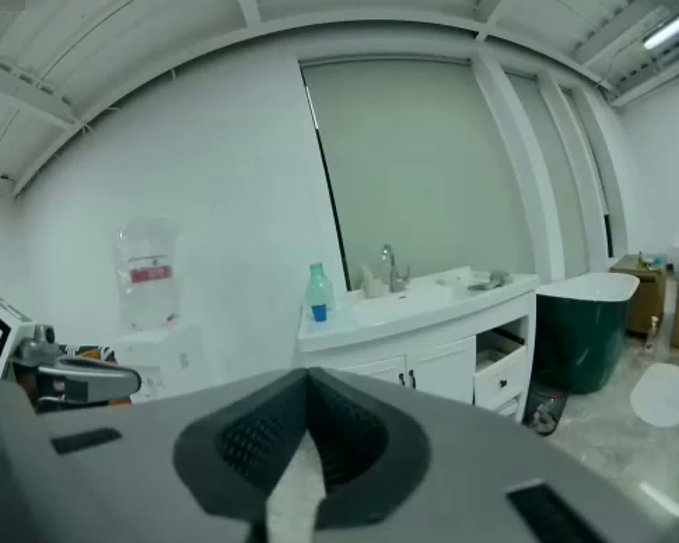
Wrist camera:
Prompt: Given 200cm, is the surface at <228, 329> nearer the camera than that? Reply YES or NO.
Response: YES

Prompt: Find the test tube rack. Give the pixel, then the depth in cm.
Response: I don't see the test tube rack anywhere in the frame.

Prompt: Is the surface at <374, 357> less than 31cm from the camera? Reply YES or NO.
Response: NO

